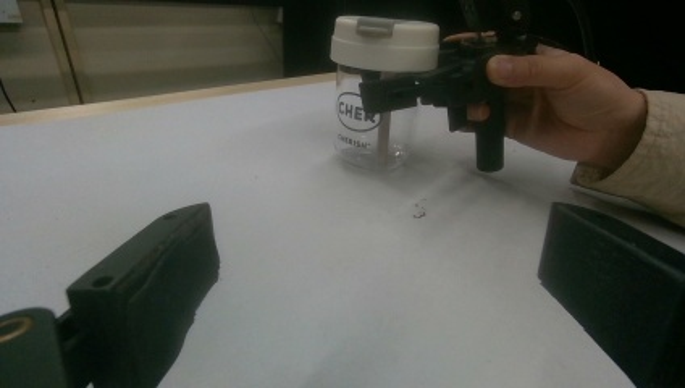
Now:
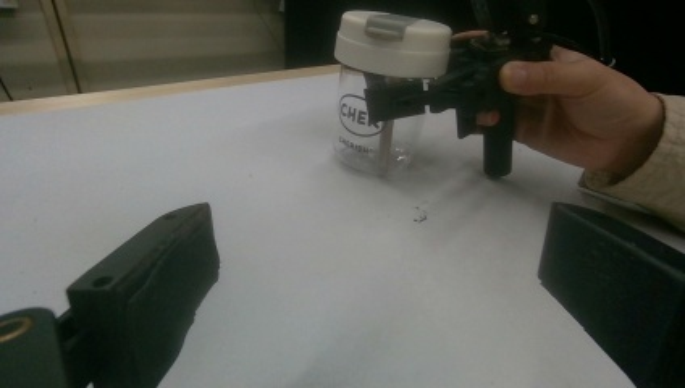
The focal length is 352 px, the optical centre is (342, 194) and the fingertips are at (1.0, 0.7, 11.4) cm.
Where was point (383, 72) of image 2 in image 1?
[375, 68]
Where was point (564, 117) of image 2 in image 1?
[551, 111]
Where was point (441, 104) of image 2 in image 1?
[432, 96]
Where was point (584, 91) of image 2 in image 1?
[568, 83]
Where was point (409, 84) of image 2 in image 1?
[401, 77]
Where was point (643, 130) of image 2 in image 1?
[627, 123]
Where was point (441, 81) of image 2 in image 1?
[431, 75]
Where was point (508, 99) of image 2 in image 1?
[498, 97]
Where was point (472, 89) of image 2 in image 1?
[460, 80]
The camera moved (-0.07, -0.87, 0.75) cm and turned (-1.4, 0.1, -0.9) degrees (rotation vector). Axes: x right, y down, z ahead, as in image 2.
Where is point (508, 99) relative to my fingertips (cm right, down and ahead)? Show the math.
Same point in image 1: (498, 97)
Lens distortion: small
Corrected for the turn = (498, 97) rotated by (1.4, -0.1, 0.9) degrees = (500, 90)
Shift in y = 90 - 99 = -9 px, too small to triangulate
Estimated depth ~ 24.1 cm
Right of the camera = (x - centre x) * depth / focal length = (508 - 342) * 24.1 / 352 = 11.4 cm
Down from the camera = (y - centre y) * depth / focal length = (99 - 194) * 24.1 / 352 = -6.5 cm
Offset = (right, down, depth) - fingertips = (11.4, -6.5, 24.1) - (1.0, 0.7, 11.4) = (10.4, -7.2, 12.7) cm
Would closing now pinch that exact spot? no
